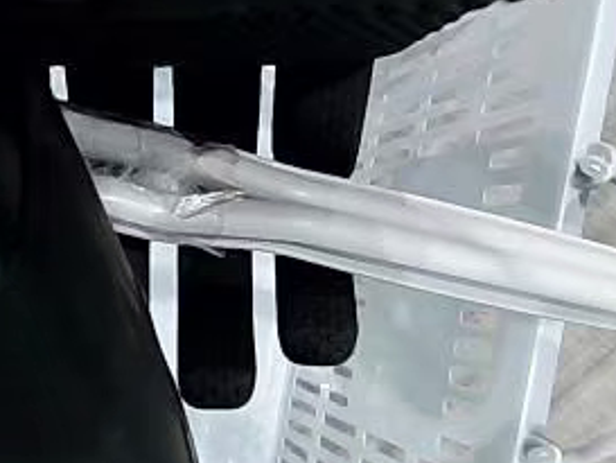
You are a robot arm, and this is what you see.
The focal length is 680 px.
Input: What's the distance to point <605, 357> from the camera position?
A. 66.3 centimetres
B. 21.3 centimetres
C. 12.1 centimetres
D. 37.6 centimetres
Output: A. 66.3 centimetres
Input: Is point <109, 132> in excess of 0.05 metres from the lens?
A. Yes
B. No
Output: A. Yes
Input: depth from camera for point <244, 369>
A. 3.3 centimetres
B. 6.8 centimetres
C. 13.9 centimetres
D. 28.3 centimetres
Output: C. 13.9 centimetres
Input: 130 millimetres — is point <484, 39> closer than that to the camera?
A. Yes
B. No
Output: B. No
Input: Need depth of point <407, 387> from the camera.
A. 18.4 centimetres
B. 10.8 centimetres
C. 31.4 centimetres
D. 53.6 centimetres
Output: C. 31.4 centimetres
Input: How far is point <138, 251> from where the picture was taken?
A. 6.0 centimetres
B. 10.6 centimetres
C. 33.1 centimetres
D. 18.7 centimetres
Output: B. 10.6 centimetres
